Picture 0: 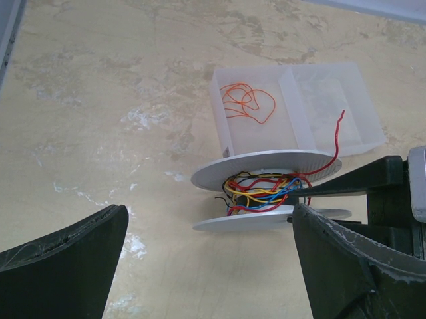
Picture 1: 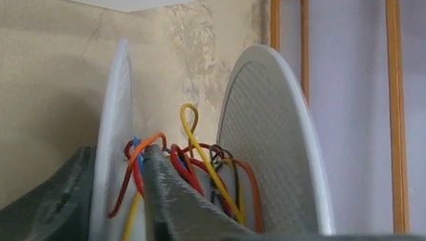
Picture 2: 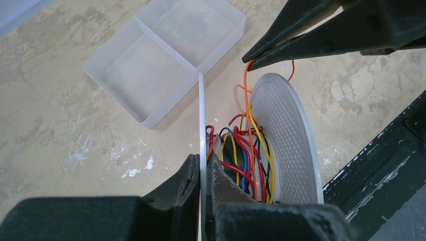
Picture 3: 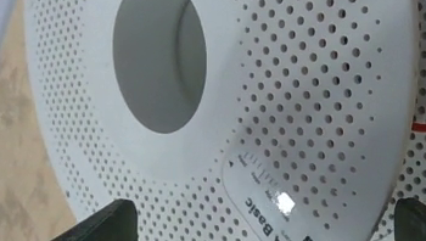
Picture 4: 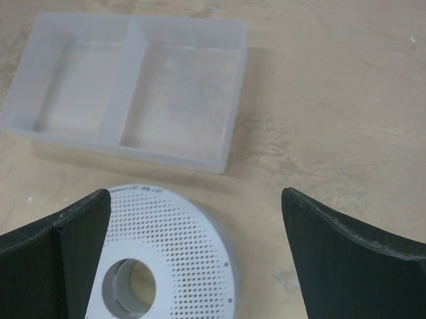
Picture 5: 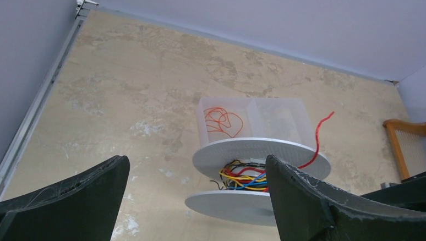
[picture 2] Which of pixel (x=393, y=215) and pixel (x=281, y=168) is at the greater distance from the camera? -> Pixel (x=393, y=215)
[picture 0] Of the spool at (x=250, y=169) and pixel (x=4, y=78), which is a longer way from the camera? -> Pixel (x=4, y=78)
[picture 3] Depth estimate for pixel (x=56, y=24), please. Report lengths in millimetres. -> 237 mm
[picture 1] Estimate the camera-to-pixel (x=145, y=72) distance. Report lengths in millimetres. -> 324 mm
